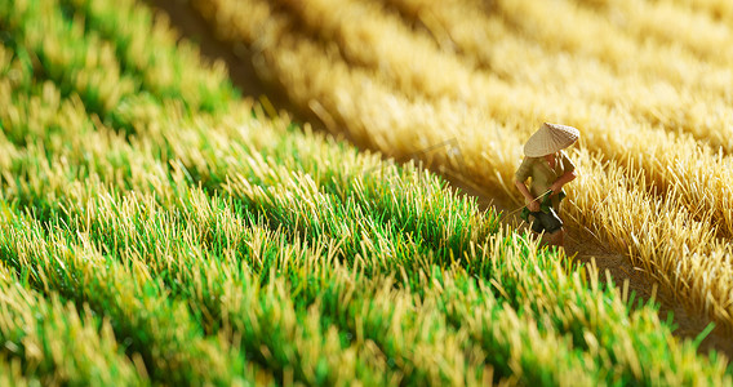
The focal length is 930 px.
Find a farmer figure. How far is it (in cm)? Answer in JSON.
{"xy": [546, 178], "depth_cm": 15.9}
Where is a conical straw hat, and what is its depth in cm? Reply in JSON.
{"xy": [550, 139], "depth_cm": 15.4}
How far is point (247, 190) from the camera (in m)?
0.184
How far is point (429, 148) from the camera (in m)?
0.204
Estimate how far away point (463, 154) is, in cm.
19.7
